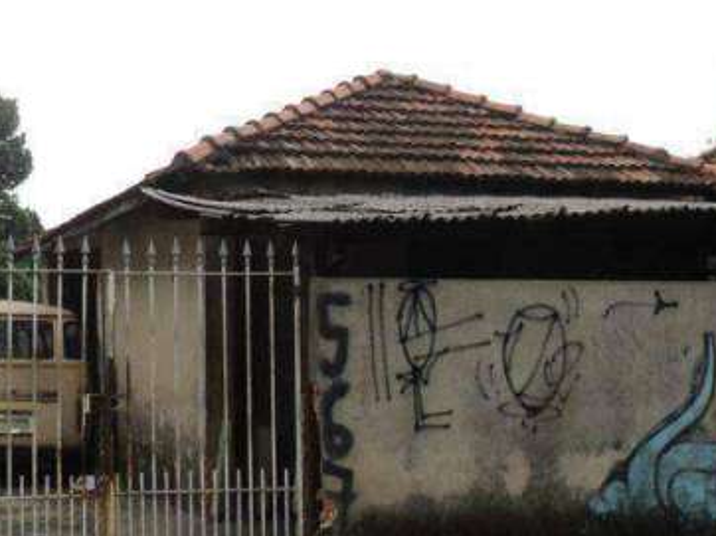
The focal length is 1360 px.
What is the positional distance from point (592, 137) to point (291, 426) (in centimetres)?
455

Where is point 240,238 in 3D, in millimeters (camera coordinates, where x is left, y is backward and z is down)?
(997, -11497, -251)

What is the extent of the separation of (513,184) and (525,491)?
4.12 meters

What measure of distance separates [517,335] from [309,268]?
138cm

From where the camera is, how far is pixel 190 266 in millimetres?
12698

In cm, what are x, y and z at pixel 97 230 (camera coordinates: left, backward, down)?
(286, -1492, -41)

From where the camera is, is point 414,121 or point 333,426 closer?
point 333,426

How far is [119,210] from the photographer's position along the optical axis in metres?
12.5

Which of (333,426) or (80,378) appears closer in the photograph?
(333,426)

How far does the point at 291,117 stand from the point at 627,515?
5.23m

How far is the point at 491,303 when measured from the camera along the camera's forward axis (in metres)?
8.45

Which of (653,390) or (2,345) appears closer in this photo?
(653,390)

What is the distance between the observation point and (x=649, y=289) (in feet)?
28.6

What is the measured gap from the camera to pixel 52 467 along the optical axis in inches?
513

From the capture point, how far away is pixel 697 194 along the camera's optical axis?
1279cm

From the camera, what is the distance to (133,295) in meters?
14.6

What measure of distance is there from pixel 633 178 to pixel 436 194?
2.01 m

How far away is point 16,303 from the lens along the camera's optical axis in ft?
41.1

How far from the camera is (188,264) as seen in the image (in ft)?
41.3

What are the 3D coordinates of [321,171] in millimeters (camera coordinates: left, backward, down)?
(305, -11335, -808)

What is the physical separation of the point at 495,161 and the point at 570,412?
412 centimetres
